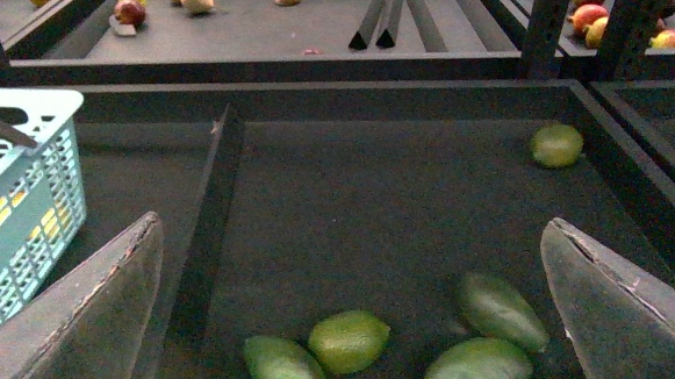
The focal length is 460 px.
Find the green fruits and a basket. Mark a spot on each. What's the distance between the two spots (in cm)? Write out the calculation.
Green fruits: at (349, 341), depth ≈ 45.2 cm
Basket: at (12, 194), depth ≈ 46.2 cm
Offset across the image ≈ 36.7 cm
Depth offset = 46.2 - 45.2 = 1.0 cm
Total distance = √(offset across the image² + depth offset²) = √(36.7² + 1.0²) = 36.7 cm
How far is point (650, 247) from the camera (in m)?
0.603
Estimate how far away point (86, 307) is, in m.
0.071
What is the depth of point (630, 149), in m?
0.674
